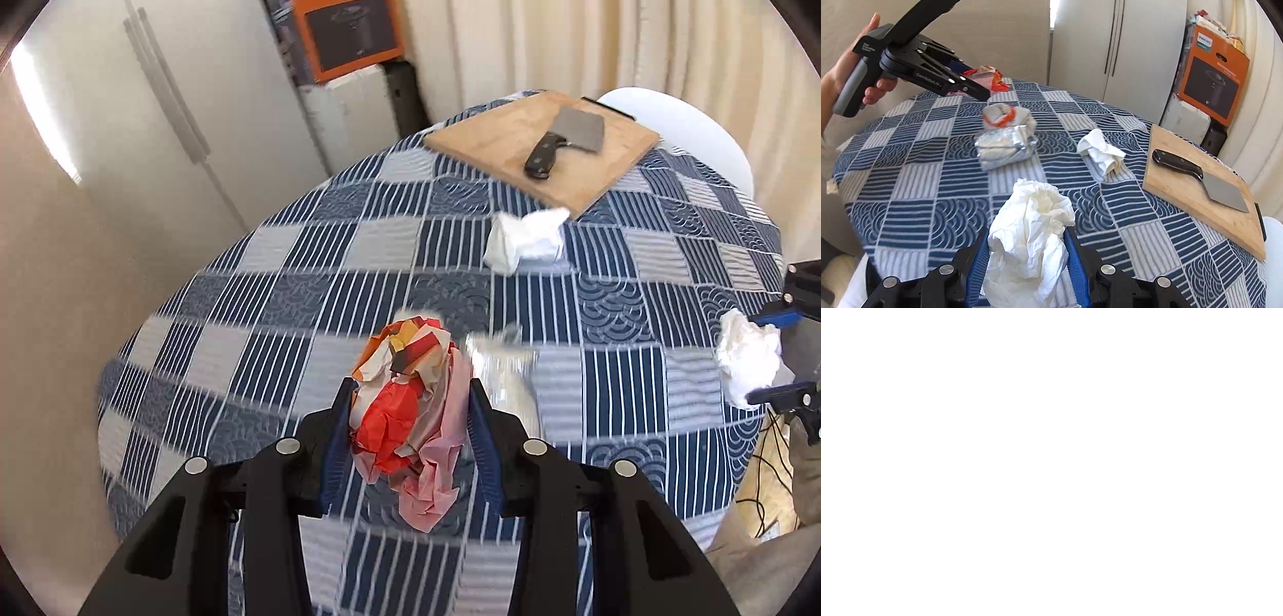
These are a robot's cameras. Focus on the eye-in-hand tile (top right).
I'm wondering how far the blue patterned cloth at (933, 194) is from the white-and-orange wad at (1003, 116). [cm] Tell me briefly. Answer: ~15.4cm
I'm wondering how far the fridge at (1119, 34) is from the crumpled white tissue at (1028, 245). [cm] Tell me briefly. Answer: ~155.4cm
open gripper how much for the foil wad at (1005, 151)? [cm] Tell me briefly. Answer: Just about 4.9cm.
Depth of the crumpled white tissue at (1028, 245) from the viewer? [cm] Tell me briefly. Answer: 9.9cm or so.
If I'm looking through this camera, how far away is the foil wad at (1005, 151)? [cm] Tell me briefly. Answer: About 25.9cm.
Can you estimate how long the foil wad at (1005, 151) is? [cm] Tell me briefly. Answer: Around 8.4cm long.
